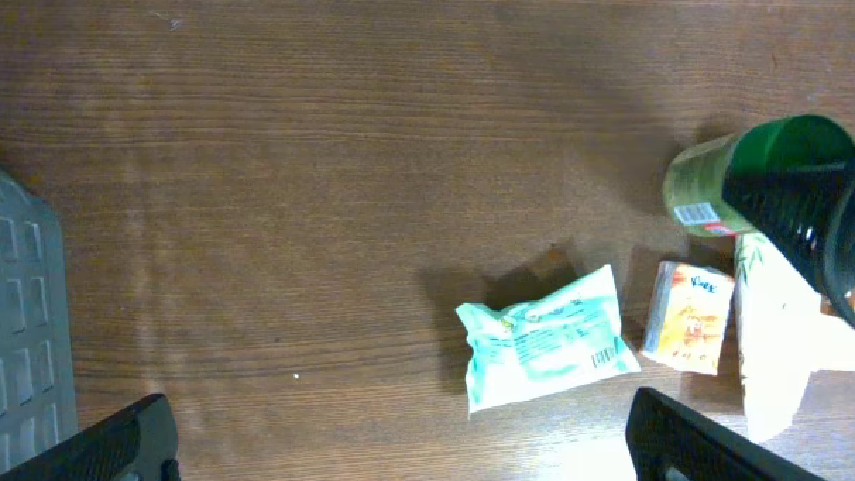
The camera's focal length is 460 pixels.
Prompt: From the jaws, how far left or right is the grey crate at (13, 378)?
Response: Something like 0.200 metres left.

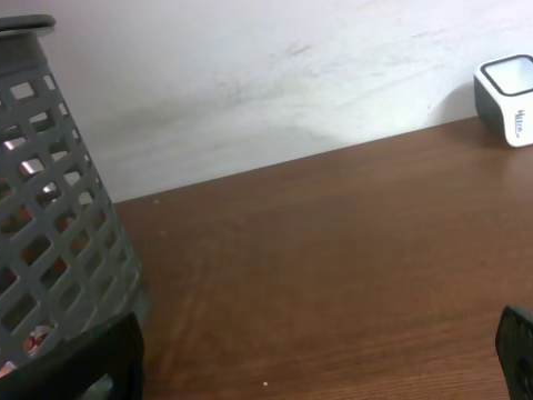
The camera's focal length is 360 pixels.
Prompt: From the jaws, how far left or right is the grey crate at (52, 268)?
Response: Something like 0.208 metres left.

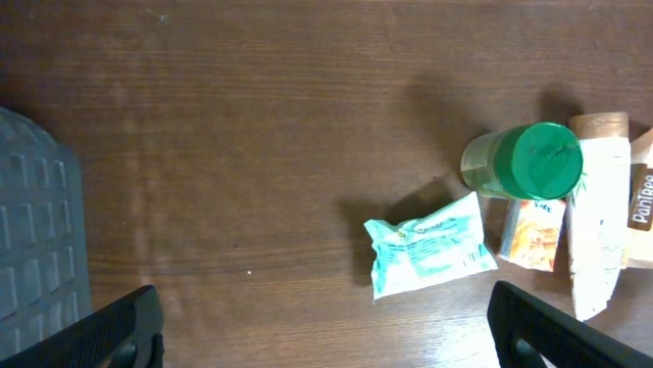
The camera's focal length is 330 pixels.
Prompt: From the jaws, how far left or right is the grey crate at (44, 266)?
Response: Something like 0.200 metres left.

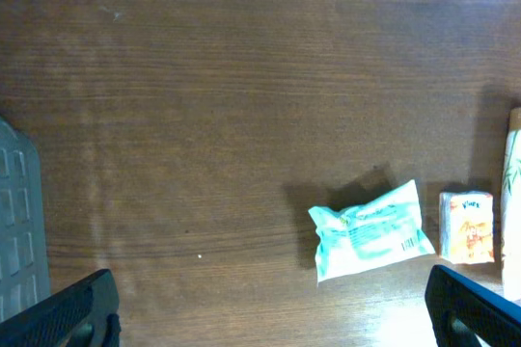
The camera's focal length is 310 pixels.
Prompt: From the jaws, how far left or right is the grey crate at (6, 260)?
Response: Something like 0.199 metres left.

